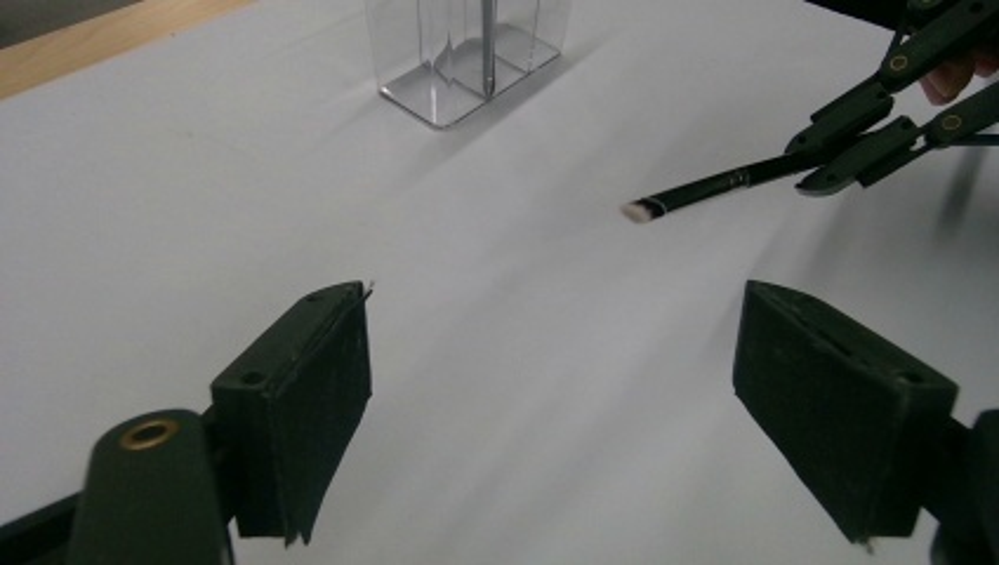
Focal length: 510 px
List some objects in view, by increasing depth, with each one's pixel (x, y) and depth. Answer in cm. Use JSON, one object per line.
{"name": "clear plastic holder", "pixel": [437, 60], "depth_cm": 26.6}
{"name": "metal rod", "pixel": [488, 71], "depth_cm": 30.3}

